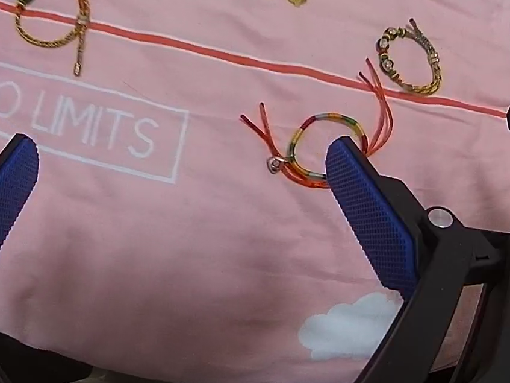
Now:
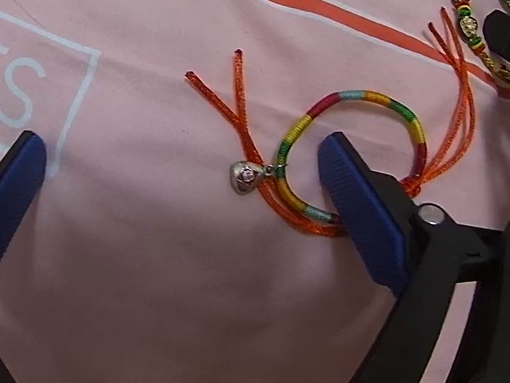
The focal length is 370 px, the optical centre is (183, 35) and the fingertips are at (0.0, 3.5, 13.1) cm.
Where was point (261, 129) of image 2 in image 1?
[278, 139]
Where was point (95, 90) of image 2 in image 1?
[190, 131]
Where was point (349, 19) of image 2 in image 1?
[317, 75]
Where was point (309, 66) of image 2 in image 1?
[299, 102]
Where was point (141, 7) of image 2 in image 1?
[207, 84]
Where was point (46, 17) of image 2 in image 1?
[152, 95]
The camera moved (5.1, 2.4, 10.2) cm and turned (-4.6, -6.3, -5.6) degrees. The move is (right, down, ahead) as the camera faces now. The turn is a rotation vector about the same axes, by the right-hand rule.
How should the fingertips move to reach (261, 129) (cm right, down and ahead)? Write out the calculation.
Match in image 1: (278, 139)
Lens distortion: too large to triangulate
Depth by eye: about 10.7 cm
Right of the camera = (x - centre x) * depth / focal length = (261 - 183) * 10.7 / 370 = 2.3 cm
Down from the camera = (y - centre y) * depth / focal length = (129 - 35) * 10.7 / 370 = 2.7 cm
From the fingertips = (right, down, depth) - fingertips = (2.3, 2.7, 10.7) - (0.0, 3.5, 13.1) = (2.3, -0.8, -2.4) cm
Would closing now pinch that exact spot? maybe
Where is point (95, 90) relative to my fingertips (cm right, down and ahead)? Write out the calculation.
Match in image 1: (190, 131)
Lens distortion: small
Corrected for the turn = (190, 131) rotated by (4.6, 6.3, 5.6) degrees = (223, 103)
Disparity in x = 223 - 95 = 128 px
Pixels from centre = 223 - 183 = 40 px
Depth = (focal length * move right - pixels from centre * move ahead) / disparity = (370 * 5.1 - 40 * 10.2) / 128 = (1887 - 408) / 128 = 1479 / 128 = 11.6 cm
Right of the camera = (x - centre x) * depth / focal length = (95 - 183) * 11.6 / 370 = -2.8 cm
Down from the camera = (y - centre y) * depth / focal length = (90 - 35) * 11.6 / 370 = 1.7 cm
From the fingertips = (right, down, depth) - fingertips = (-2.8, 1.7, 11.6) - (0.0, 3.5, 13.1) = (-2.8, -1.8, -1.5) cm
Would closing now pinch that exact spot? no
